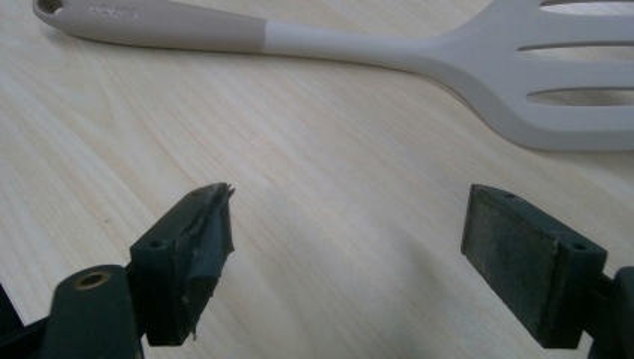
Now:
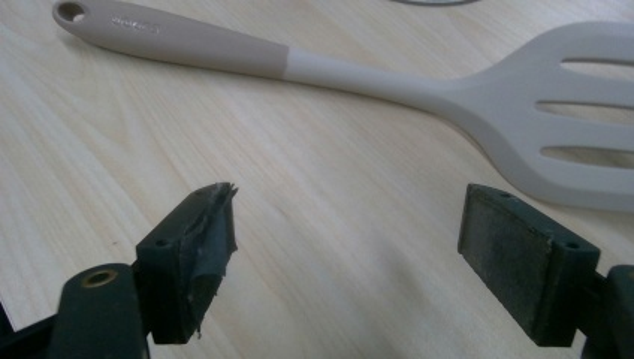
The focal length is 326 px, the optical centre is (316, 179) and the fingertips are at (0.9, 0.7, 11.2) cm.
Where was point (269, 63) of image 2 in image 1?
[248, 38]
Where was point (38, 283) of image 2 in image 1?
[35, 263]
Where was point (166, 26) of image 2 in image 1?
[143, 9]
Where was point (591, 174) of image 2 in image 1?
[580, 116]
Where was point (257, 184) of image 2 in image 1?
[243, 154]
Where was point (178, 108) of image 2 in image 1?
[162, 89]
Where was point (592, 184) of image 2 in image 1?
[583, 126]
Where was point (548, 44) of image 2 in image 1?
out of view
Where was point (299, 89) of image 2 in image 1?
[280, 61]
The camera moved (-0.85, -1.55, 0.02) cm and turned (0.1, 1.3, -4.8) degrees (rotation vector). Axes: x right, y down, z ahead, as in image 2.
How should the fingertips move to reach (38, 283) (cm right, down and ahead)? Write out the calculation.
Same point in image 1: (35, 263)
Lens distortion: small
Without the rotation = (35, 263) rotated by (-0.1, -1.3, 4.8) degrees = (15, 241)
Parallax in y = 241 − 283 = -42 px
Pixels from centre = 241 − 179 = 62 px
Depth = (focal length × move down − pixels from centre × move ahead) ÷ parallax = (326 × (-1.55) − 62 × 0.02) ÷ (-42) = (-505.3 − 1.24) ÷ (-42) = -506.54 ÷ (-42) = 12.1 cm
Right of the camera = (x − centre x) × depth ÷ focal length = (38 − 316) × 12.1 ÷ 326 = -10.3 cm
Down from the camera = (y − centre y) × depth ÷ focal length = (283 − 179) × 12.1 ÷ 326 = 3.9 cm
From the fingertips = (right, down, depth) − fingertips = (-10.3, 3.9, 12.1) − (0.9, 0.7, 11.2) = (-11.2, 3.2, 0.9) cm
Would the fingertips close on that exact spot? no
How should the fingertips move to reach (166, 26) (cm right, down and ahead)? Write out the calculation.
Same point in image 1: (143, 9)
Lens distortion: small
Without the rotation = (143, 9) rotated by (-0.1, -1.3, 4.8) degrees = (149, -7)
Parallax in y = -7 − 26 = -33 px
Pixels from centre = -7 − 179 = -186 px
Depth = (focal length × move down − pixels from centre × move ahead) ÷ parallax = (326 × (-1.55) − (-186) × 0.02) ÷ (-33) = (-505.3 − (-3.72)) ÷ (-33) = -501.58 ÷ (-33) = 15.2 cm
Right of the camera = (x − centre x) × depth ÷ focal length = (166 − 316) × 15.2 ÷ 326 = -7.0 cm
Down from the camera = (y − centre y) × depth ÷ focal length = (26 − 179) × 15.2 ÷ 326 = -7.1 cm
From the fingertips = (right, down, depth) − fingertips = (-7.0, -7.1, 15.2) − (0.9, 0.7, 11.2) = (-7.9, -7.8, 4.0) cm
Would the fingertips close on that exact spot? no
